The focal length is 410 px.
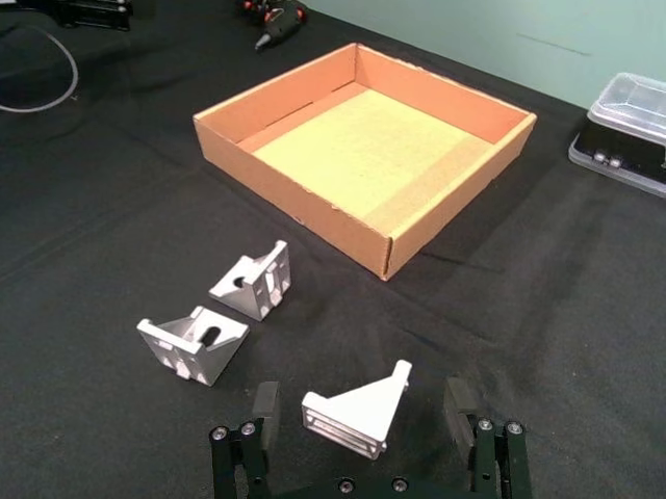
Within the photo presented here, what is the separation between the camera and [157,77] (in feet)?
1.465

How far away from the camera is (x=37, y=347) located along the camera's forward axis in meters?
0.233

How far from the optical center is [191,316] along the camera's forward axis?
23.9cm

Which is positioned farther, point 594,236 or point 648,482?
point 594,236

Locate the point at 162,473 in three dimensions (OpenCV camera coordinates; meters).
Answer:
(-0.081, 0.106, 0.193)

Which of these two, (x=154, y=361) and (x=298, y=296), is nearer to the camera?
(x=154, y=361)

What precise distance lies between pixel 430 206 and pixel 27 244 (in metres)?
0.277

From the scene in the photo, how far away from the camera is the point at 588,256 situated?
0.290 m

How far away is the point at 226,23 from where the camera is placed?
55.0 centimetres

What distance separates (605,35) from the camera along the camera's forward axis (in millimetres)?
591

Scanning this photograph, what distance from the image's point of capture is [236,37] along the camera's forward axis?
52.0 centimetres

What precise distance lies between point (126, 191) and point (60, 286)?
0.094 m

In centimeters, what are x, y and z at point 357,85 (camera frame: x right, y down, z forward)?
(2.7, -17.9, 44.3)

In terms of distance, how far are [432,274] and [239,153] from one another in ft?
0.541

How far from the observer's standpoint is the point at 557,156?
36.8cm

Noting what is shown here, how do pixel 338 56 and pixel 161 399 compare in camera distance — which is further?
pixel 338 56

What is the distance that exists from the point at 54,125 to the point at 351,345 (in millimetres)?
352
